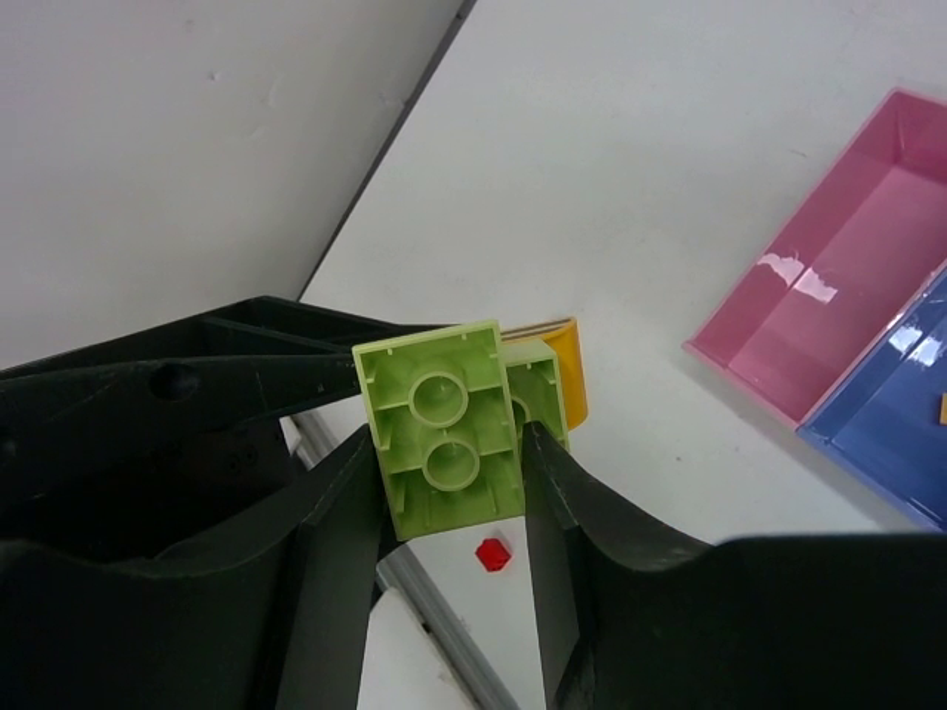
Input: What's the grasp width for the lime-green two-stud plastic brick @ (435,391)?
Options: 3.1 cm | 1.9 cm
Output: 3.1 cm
